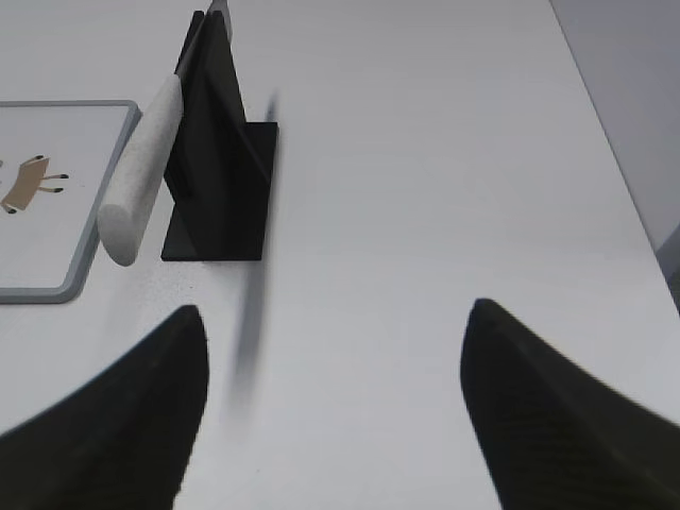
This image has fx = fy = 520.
From the viewpoint of this photo, the handle at (x=143, y=171) is 26.3cm away.
The distance between the lens and the stand at (x=218, y=159) is 38.7cm.
The distance of the stand at (x=218, y=159) from the handle at (x=143, y=171) is about 12.7cm.
Pixel (x=396, y=316) has a depth from the camera of 37.8cm.
Between pixel (x=364, y=249) and pixel (x=330, y=447), the one that comes first in depth is pixel (x=330, y=447).
